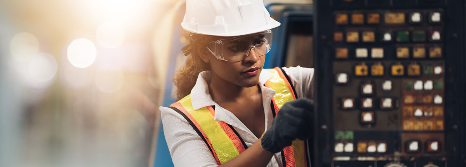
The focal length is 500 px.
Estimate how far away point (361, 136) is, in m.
1.023
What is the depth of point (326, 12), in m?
1.010
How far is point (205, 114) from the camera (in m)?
1.449
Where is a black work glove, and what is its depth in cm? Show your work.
Location: (289, 125)
Opposite edges: (264, 150), (313, 101)
Span in pixels = sqrt((313 - 264)^2 + (150 - 101)^2) = 69 px
Actual span ≈ 15.6 cm
Depth = focal length * actual span / span in pixels = 500 * 15.6 / 69 = 113.0 cm
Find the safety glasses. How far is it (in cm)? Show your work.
Location: (240, 46)
Opposite edges: (209, 51), (271, 41)
Span in pixels = sqrt((271 - 209)^2 + (51 - 41)^2) = 63 px
Actual span ≈ 17.9 cm
Depth = focal length * actual span / span in pixels = 500 * 17.9 / 63 = 142.1 cm
